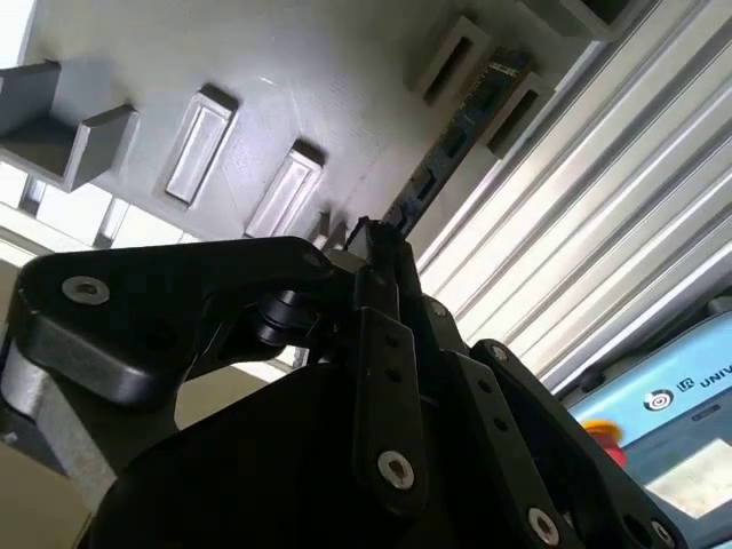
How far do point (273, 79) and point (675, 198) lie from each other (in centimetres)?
21.9

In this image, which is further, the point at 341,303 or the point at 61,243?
the point at 61,243

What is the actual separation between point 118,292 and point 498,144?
0.17 m

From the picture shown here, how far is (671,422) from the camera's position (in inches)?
11.49

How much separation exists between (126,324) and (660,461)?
0.36 m

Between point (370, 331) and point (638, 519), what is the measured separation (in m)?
0.06

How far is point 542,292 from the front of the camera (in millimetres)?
274

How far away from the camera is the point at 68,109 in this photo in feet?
0.68

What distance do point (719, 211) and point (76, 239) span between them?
1.178ft

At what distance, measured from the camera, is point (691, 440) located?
0.990 feet

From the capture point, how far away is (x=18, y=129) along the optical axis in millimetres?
192

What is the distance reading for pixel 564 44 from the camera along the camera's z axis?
0.20 meters

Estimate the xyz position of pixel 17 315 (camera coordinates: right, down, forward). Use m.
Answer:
(-0.051, 0.006, 0.066)

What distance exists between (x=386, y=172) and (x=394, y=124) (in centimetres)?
2.4

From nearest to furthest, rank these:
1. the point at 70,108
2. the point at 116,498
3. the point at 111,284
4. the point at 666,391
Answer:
the point at 116,498
the point at 111,284
the point at 70,108
the point at 666,391

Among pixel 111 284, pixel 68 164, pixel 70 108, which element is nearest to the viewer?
pixel 111 284

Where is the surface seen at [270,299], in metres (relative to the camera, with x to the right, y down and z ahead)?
(-0.021, 0.006, 0.102)

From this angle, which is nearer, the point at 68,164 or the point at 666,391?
the point at 68,164

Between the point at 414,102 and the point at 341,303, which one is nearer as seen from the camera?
the point at 341,303

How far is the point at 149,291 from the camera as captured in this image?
7.8 centimetres

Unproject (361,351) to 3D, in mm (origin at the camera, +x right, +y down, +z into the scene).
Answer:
(0, 15, 85)

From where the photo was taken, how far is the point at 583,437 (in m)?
0.09

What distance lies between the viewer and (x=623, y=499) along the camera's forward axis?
0.262ft
